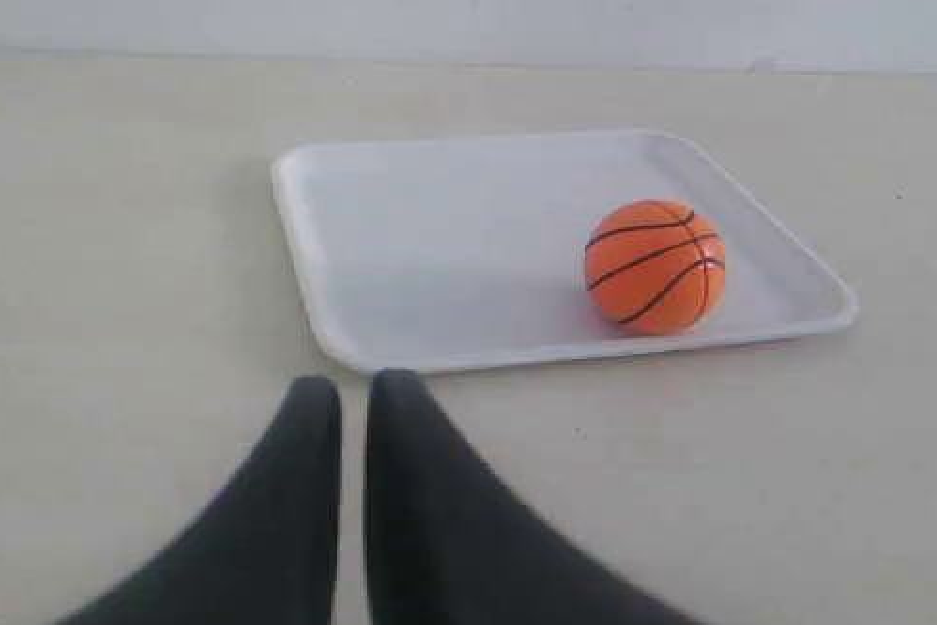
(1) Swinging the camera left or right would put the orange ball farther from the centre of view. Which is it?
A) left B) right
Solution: A)
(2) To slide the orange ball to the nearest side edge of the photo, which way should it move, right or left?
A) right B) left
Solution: A)
